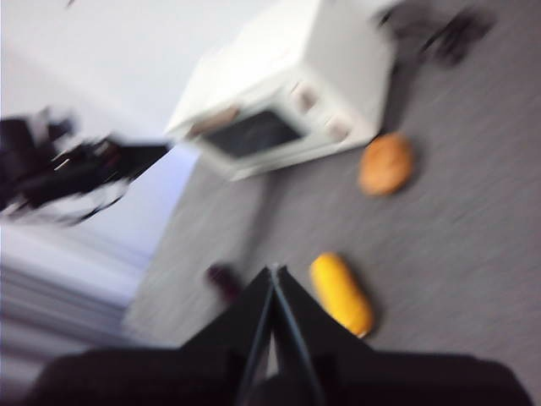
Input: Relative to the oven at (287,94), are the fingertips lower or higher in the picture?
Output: Lower.
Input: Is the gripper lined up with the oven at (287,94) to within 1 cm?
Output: No.
